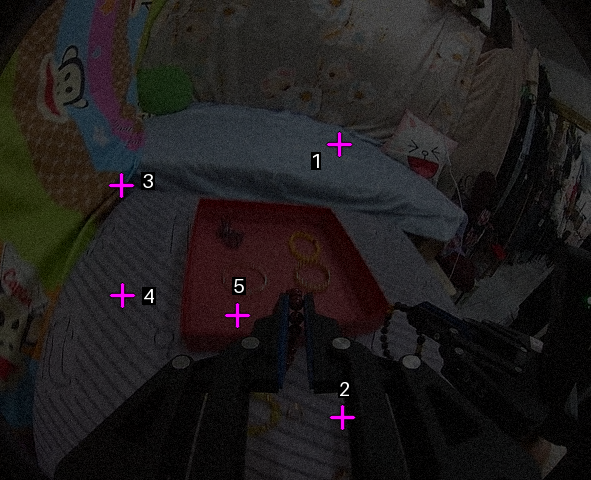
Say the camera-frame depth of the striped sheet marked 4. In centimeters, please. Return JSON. {"estimate_cm": 22.2}
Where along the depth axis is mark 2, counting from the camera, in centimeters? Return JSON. {"estimate_cm": 18.6}
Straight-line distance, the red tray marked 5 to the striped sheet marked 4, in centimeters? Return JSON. {"estimate_cm": 15.8}
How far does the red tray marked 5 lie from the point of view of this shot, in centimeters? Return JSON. {"estimate_cm": 25.8}
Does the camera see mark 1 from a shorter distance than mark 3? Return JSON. {"estimate": false}
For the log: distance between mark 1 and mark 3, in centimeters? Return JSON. {"estimate_cm": 87.3}
